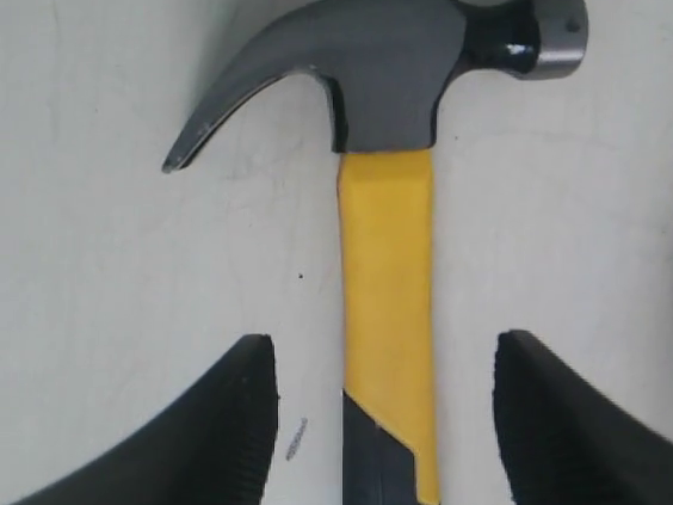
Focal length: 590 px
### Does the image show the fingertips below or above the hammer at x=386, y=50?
In the image, the fingertips are below the hammer at x=386, y=50.

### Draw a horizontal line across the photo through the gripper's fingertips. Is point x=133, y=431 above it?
No.

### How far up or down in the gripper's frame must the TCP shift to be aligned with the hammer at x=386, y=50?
Move 6 centimetres up.

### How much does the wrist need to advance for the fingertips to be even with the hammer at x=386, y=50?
I'd say 4 centimetres.

